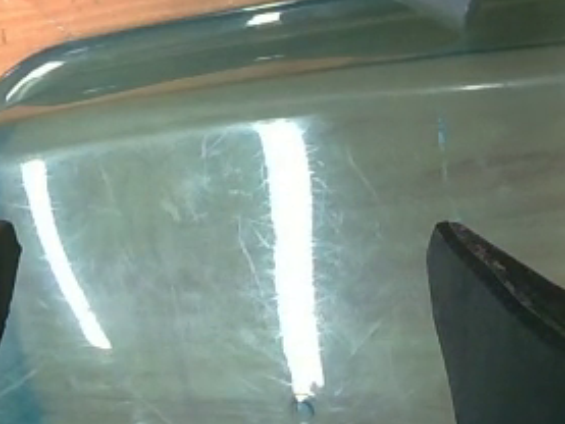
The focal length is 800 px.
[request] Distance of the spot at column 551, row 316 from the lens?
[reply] Looks like 10.0 cm.
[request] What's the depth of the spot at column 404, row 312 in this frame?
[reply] That's 23.3 cm.
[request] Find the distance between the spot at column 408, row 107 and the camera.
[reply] Depth: 21.9 cm.
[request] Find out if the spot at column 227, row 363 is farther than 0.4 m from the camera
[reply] no
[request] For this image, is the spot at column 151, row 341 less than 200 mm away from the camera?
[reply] no
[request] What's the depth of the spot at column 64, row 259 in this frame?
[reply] It's about 26.4 cm away.
